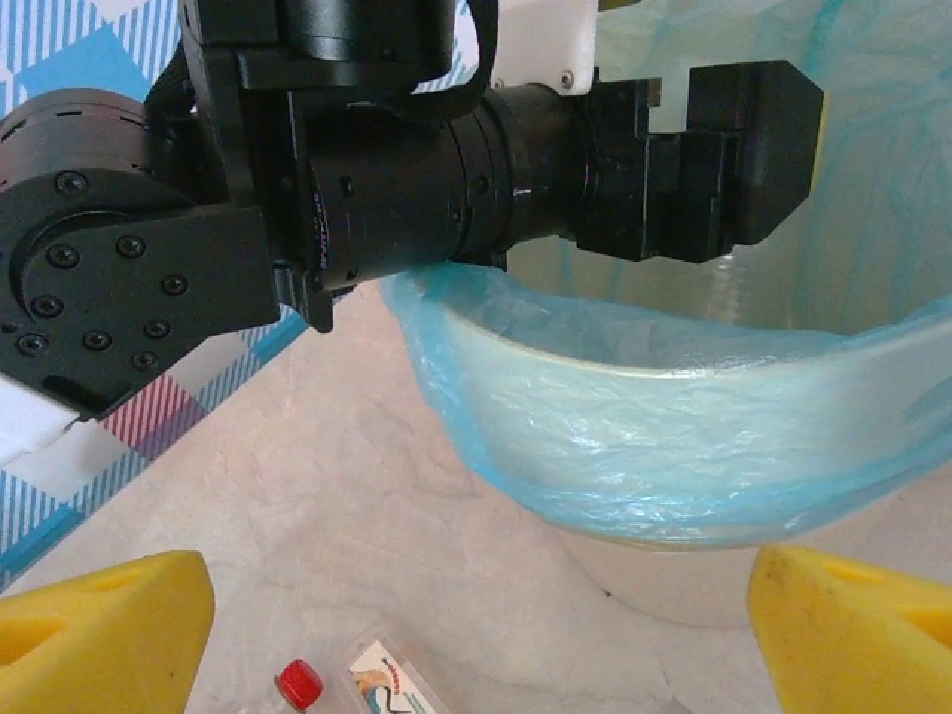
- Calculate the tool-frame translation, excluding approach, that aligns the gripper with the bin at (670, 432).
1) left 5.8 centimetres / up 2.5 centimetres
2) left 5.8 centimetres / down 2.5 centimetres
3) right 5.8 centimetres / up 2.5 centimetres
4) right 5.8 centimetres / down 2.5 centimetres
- 4)
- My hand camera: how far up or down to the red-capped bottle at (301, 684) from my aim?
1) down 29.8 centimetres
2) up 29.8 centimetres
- 1)
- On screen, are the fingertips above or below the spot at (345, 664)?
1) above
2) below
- 1)
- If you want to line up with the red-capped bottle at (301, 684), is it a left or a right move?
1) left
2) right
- 1)
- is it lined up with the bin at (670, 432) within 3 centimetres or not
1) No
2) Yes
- 1)
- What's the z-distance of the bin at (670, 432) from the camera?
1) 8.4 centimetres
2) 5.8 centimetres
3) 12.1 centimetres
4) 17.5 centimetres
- 4)
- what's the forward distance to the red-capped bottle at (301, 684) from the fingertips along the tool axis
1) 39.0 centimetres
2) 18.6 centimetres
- 2)
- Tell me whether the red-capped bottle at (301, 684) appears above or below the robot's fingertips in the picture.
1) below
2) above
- 1)
